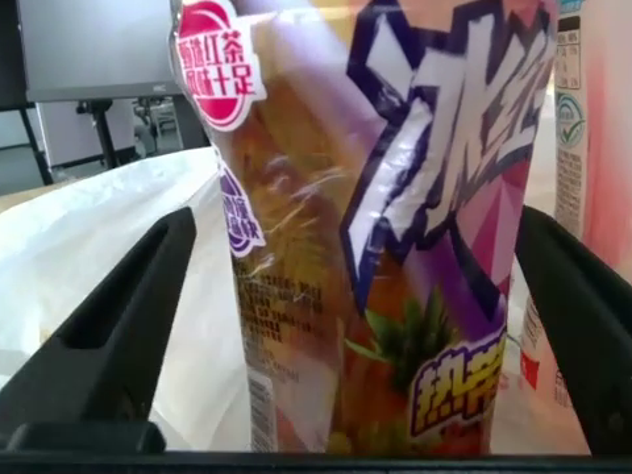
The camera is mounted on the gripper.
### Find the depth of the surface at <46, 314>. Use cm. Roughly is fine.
about 14 cm

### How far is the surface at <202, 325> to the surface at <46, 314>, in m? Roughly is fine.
about 0.06 m

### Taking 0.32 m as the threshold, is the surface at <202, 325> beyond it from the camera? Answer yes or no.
no

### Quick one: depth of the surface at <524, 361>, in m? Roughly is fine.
about 0.15 m

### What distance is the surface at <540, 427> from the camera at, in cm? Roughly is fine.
about 14 cm

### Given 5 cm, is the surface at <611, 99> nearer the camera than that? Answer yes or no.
no

